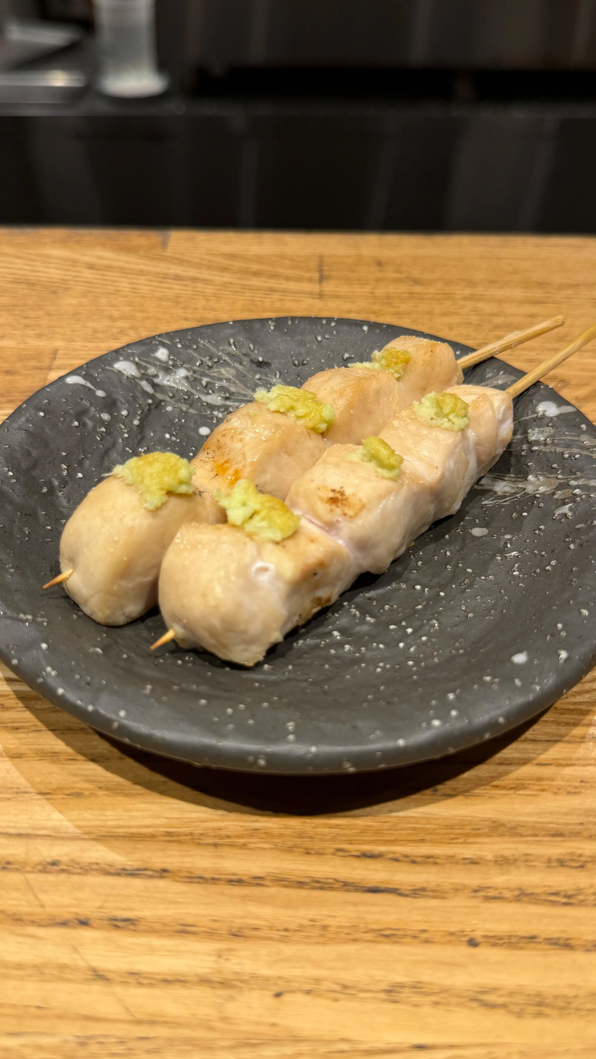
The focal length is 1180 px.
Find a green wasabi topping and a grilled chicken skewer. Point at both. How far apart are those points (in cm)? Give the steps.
Green wasabi topping: pixel (258, 513), depth ~ 27.1 cm
Grilled chicken skewer: pixel (235, 453), depth ~ 29.3 cm
Difference in the image plane ~ 1.6 cm
Depth difference = 29.3 - 27.1 = 2.2 cm
Distance = sqrt(difference in the image plane**2 + depth difference**2) = sqrt(1.6**2 + 2.2**2) = 2.7 cm
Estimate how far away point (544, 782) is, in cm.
25.9
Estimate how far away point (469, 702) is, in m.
0.246
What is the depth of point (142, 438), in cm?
33.0
